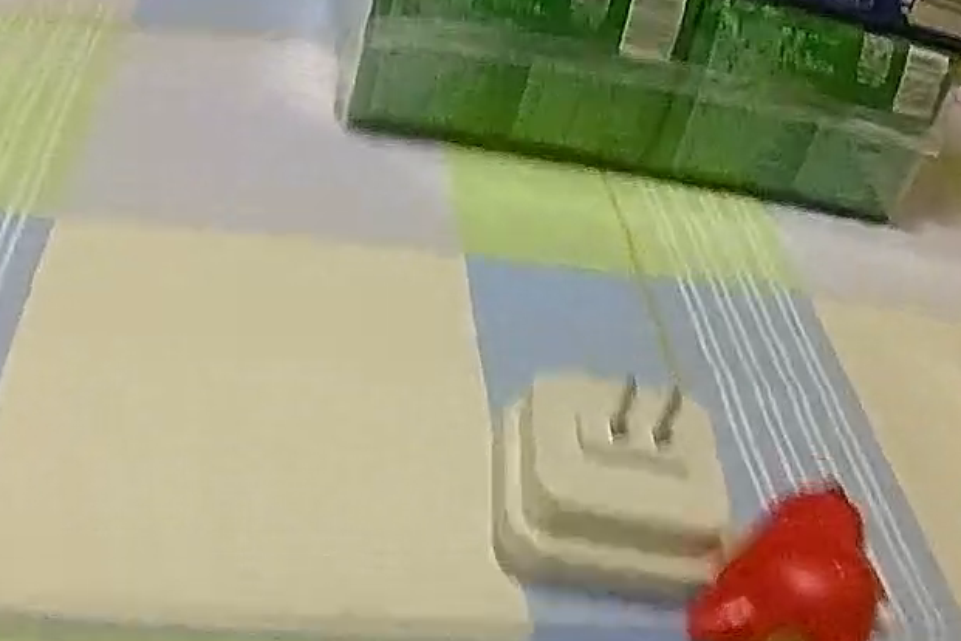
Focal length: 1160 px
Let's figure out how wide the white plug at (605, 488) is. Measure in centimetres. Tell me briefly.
The white plug at (605, 488) is roughly 6.4 cm across.

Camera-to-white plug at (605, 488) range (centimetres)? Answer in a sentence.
Seen from the camera, the white plug at (605, 488) lies at a depth of 29.4 cm.

